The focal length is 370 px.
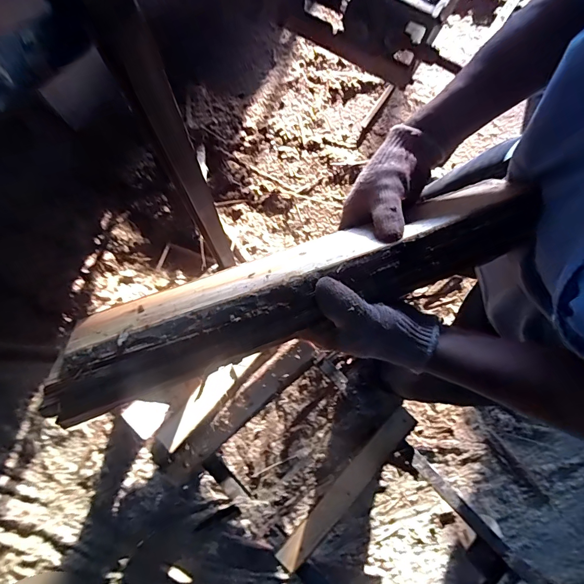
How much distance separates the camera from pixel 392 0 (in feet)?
1.69

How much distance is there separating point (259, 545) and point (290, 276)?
1.08 meters

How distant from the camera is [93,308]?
122.9 cm

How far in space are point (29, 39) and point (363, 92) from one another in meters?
1.35

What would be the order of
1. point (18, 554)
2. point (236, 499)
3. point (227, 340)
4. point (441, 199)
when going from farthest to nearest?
point (18, 554) → point (236, 499) → point (441, 199) → point (227, 340)

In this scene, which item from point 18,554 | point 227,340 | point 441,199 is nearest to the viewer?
point 227,340

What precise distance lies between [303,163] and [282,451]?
39.20 inches

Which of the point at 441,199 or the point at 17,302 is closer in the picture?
the point at 441,199

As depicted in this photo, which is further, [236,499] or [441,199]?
[236,499]

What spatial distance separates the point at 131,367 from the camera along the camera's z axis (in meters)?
0.32

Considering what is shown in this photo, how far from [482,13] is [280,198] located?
111.3 cm

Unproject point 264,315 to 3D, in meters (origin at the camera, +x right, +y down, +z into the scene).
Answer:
(-0.025, 0.021, 0.337)

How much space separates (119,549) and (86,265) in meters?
0.88

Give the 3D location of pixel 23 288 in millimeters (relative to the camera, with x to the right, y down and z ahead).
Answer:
(-848, -11, 1185)

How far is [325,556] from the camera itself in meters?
1.11

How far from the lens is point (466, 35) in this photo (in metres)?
1.49

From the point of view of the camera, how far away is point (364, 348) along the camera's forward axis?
0.37 m

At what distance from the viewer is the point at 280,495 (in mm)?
965

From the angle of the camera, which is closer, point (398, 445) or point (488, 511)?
point (398, 445)

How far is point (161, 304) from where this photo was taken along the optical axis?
36.0cm

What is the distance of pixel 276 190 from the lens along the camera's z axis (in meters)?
1.36

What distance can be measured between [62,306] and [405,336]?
48.54 inches

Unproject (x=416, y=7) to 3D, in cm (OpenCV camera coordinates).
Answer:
(17.3, -39.5, 51.9)
